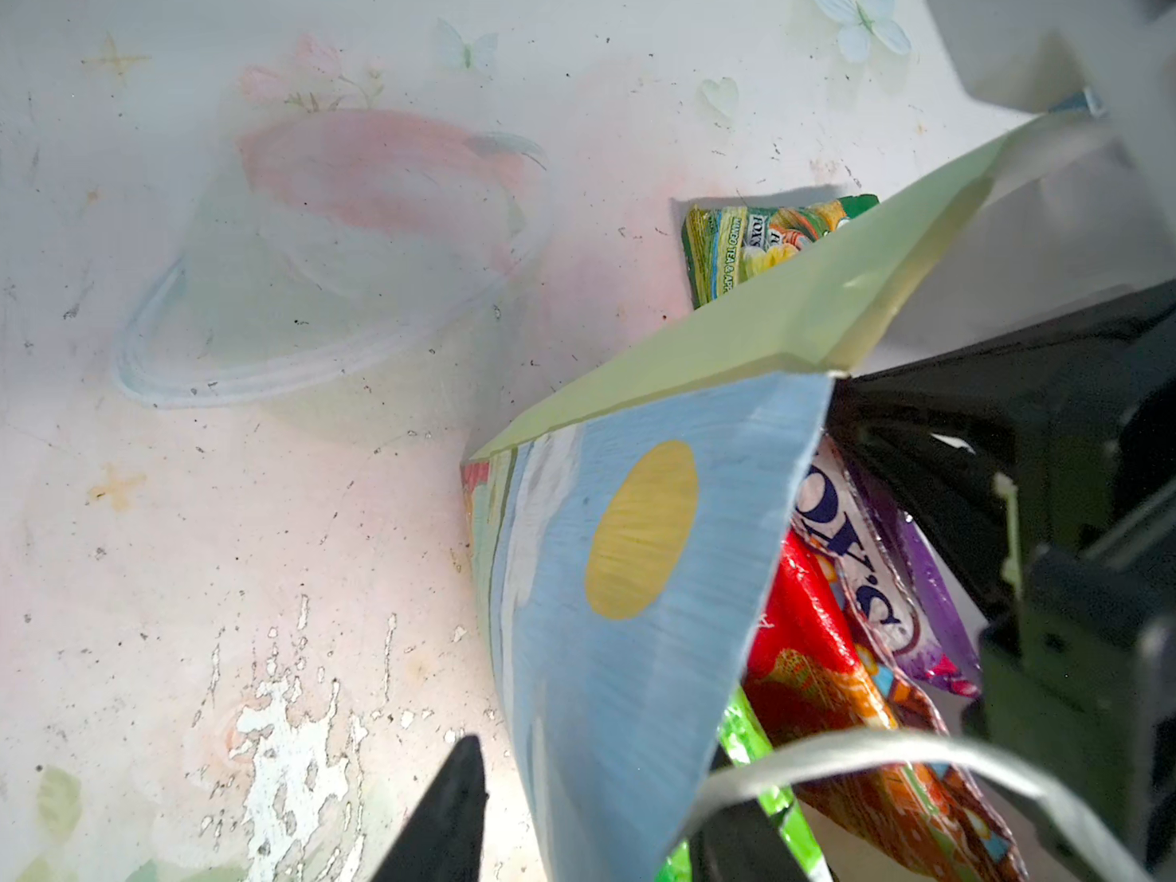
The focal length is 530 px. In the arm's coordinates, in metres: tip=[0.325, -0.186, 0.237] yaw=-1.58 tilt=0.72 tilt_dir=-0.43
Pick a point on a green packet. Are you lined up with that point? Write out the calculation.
Green packet: at (737, 242)
Spot straight below the gripper: (583, 742)
Gap right in the image ≈ 0.163 m
Gap up in the image ≈ 0.205 m
Image right, in the arm's axes = (cos(yaw), sin(yaw)) = (cos(-1.58), sin(-1.58)) = (-0.009, -1.000)
Image up, in the arm's axes = (-sin(yaw), cos(yaw)) = (1.000, -0.009)
Move = gap right × image right + gap up × image up = 0.163 × (-0.009, -1.000) + 0.205 × (1.000, -0.009) = (0.204, -0.165) m
Target = tip + move = (0.325, -0.186) + (0.204, -0.165) = (0.529, -0.351) m
Distance to move = √(0.204² + (-0.165)²) = 0.262 m
Lined up (within 0.02 m)? 0.262 ≥ 0.02, so no
